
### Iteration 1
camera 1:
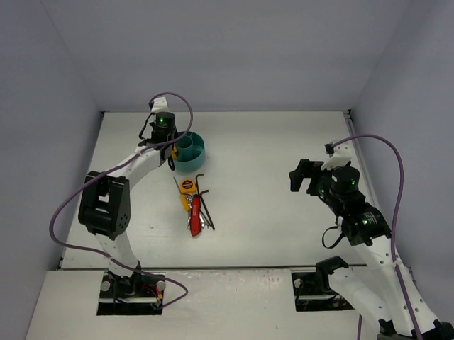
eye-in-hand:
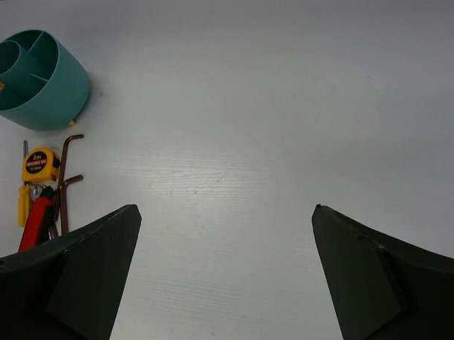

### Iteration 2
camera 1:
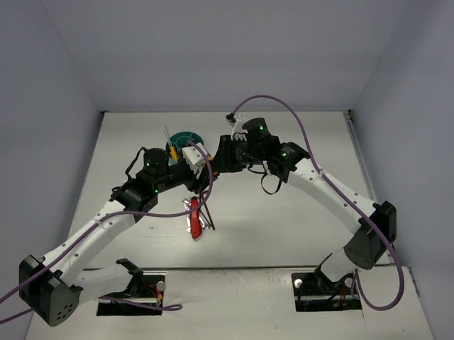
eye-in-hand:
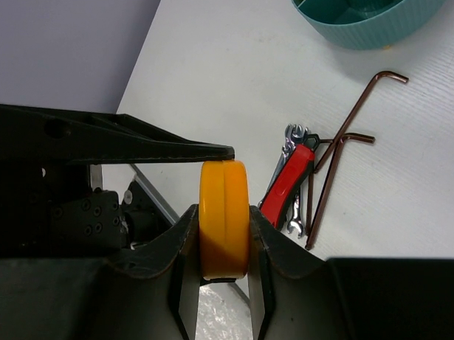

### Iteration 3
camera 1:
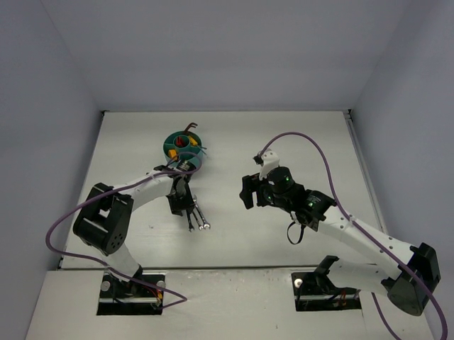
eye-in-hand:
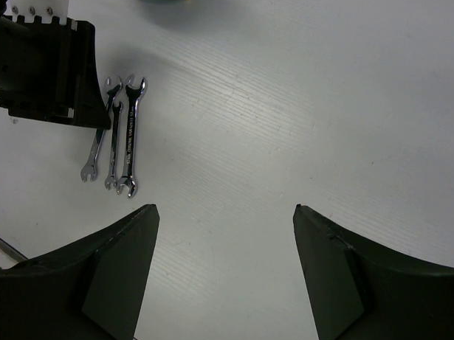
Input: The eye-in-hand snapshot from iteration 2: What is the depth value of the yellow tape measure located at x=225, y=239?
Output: 11.4 centimeters
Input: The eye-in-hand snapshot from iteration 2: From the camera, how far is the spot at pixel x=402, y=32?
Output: 29.3 centimeters
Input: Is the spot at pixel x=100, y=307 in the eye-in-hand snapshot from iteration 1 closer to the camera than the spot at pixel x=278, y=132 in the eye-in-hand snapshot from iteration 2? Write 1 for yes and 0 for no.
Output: 1
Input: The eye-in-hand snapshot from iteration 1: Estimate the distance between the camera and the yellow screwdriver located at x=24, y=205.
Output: 45.2 centimeters
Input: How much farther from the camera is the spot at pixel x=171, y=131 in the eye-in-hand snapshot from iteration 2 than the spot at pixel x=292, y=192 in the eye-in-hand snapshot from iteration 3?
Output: 23.9 centimeters
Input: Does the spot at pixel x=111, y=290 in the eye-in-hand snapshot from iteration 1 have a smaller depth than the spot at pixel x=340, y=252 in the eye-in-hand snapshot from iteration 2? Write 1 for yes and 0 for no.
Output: 1
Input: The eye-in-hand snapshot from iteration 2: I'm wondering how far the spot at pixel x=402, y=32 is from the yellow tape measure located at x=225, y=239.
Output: 30.3 centimeters
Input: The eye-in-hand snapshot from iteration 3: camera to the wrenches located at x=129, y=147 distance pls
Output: 34.4 centimeters
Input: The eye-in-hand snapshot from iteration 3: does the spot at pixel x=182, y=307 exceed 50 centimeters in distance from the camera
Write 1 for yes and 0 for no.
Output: 0
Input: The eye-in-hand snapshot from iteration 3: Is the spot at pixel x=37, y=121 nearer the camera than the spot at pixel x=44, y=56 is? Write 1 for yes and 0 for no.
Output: 0
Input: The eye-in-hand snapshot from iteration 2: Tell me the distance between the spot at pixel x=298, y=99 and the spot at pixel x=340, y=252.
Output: 20.5 centimeters
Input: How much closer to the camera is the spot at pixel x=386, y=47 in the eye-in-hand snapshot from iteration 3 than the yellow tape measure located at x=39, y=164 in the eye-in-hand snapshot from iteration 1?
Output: 15.4 centimeters
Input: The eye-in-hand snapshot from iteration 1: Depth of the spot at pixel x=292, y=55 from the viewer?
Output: 45.9 centimeters
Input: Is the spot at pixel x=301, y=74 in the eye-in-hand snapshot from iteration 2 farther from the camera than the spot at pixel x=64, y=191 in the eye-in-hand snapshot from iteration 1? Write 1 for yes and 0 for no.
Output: 0
